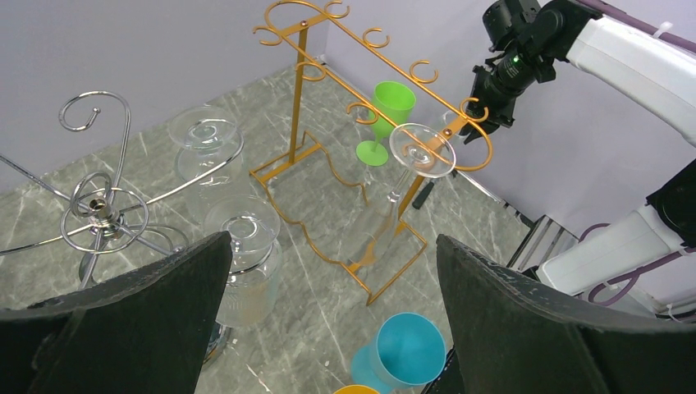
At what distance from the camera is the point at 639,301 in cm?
72.4

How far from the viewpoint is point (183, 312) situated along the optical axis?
0.107 metres

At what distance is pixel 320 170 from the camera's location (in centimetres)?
74.7

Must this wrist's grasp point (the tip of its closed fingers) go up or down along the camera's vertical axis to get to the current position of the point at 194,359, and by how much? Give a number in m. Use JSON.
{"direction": "down", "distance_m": 0.035}

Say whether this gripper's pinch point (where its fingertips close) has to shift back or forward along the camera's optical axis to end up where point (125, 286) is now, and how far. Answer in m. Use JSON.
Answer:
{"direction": "back", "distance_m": 0.061}

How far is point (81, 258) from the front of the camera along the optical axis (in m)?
0.549

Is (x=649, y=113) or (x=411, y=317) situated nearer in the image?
(x=411, y=317)

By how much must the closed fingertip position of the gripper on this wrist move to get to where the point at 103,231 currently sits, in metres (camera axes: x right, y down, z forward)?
(-0.174, 0.006, 0.110)

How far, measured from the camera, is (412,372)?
0.455 metres

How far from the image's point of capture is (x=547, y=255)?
2.445 feet

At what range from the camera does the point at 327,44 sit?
3.196 feet

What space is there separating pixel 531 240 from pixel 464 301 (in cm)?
74.3

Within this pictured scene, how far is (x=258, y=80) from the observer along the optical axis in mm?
868

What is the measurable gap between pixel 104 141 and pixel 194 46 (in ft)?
0.814

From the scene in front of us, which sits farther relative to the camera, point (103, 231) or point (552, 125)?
point (552, 125)

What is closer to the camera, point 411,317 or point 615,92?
point 411,317

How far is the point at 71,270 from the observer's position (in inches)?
21.09

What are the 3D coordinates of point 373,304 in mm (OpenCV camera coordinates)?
(46, 181, 606)

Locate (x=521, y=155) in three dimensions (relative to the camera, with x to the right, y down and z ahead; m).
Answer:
(0.381, -0.096, 0.770)

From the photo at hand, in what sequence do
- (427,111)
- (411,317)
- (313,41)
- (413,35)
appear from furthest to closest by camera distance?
(313,41) → (427,111) → (413,35) → (411,317)

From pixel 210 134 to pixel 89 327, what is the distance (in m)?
0.264

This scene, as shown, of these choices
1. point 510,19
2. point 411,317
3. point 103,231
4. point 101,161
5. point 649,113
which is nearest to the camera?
point 103,231

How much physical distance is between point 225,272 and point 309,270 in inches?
18.99

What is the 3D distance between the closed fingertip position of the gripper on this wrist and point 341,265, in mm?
493

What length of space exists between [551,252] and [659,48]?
19.42 inches

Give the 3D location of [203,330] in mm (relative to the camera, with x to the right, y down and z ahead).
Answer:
(-50, 45, 122)

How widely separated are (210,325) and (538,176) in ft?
2.621
